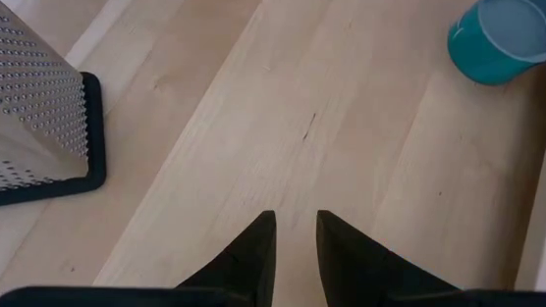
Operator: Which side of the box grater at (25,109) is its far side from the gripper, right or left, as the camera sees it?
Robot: Left.
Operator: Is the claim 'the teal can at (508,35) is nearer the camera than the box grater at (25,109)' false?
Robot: Yes.
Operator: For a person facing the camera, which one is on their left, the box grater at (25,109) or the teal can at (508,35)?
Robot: The teal can.
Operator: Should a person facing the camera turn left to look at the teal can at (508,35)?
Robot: Yes.
